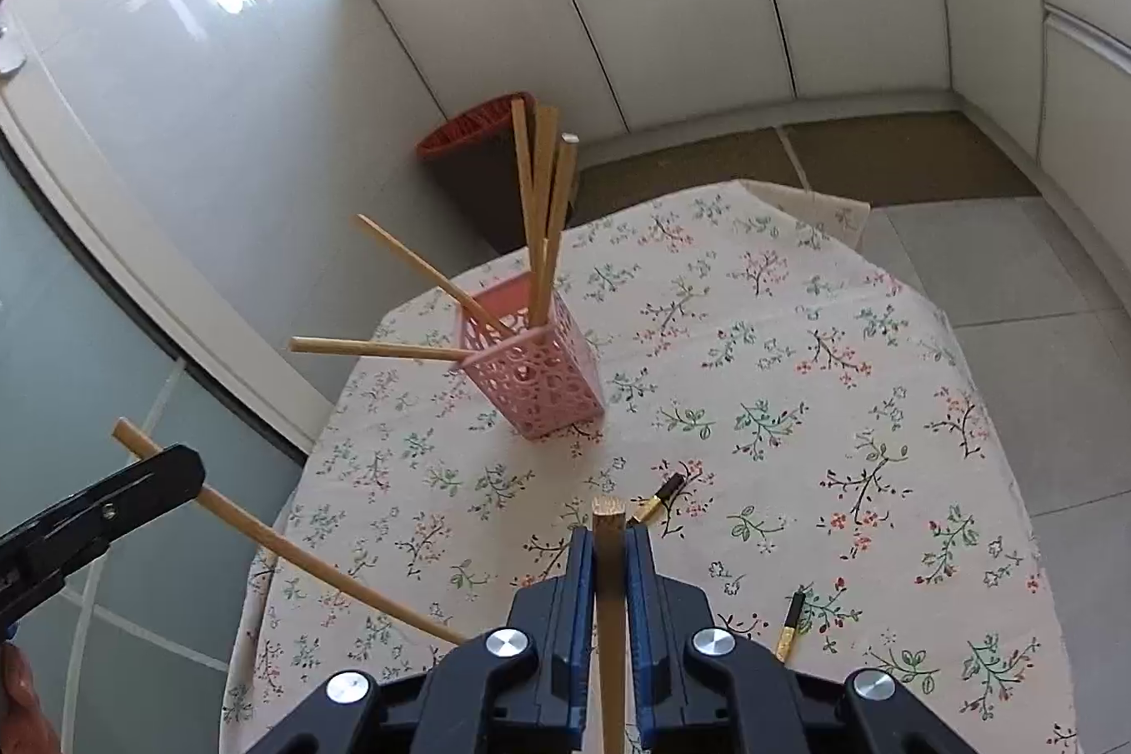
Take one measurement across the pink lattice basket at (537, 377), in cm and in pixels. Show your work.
Physical span ≈ 12.0 cm
Edge pixels: (483, 290), (566, 425)
Span in the image = √((566 - 483)² + (425 - 290)²) = 158 px
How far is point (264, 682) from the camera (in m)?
0.337
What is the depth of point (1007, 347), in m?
0.552
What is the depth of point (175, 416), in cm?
36.4
